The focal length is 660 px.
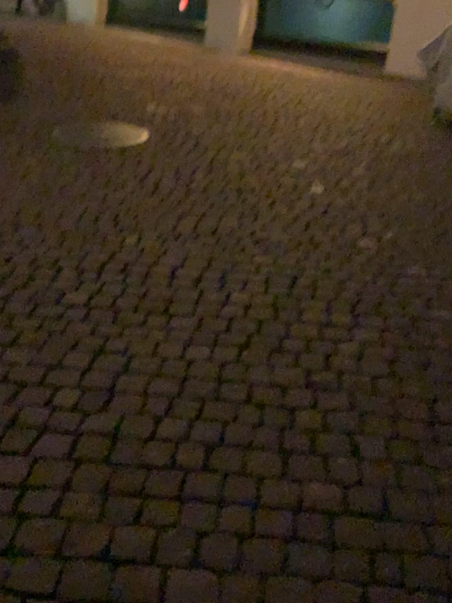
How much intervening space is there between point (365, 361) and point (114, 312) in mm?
986

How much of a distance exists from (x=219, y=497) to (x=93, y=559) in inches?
14.1

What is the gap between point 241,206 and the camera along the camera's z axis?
3.76 metres

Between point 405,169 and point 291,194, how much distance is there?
90cm

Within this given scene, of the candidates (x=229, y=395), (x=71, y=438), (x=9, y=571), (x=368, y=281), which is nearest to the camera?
(x=9, y=571)

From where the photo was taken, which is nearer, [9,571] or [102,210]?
[9,571]

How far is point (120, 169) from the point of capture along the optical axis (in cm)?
434

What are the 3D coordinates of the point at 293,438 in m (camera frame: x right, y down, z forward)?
(0.20, 0.41, 1.95)

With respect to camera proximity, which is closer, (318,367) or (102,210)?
(318,367)

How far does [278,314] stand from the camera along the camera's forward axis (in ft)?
8.61

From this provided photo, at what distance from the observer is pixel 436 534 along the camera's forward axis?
1.62 meters

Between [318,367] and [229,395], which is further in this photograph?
[318,367]

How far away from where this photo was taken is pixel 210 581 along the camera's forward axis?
1487 millimetres

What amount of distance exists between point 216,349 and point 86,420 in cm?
58

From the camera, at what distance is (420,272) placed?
3.05 metres

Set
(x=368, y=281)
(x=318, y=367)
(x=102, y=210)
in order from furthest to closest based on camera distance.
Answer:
(x=102, y=210) → (x=368, y=281) → (x=318, y=367)

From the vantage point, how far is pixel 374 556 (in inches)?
61.5

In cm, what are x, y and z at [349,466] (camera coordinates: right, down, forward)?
(35, 47, 186)

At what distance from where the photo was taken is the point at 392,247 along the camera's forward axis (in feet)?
11.0

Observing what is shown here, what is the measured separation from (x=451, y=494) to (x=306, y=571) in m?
0.50

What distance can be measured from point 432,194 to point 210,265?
1.74 meters

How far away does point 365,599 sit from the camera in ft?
4.63

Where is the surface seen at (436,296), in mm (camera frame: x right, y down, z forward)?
(900, -21, 2816)
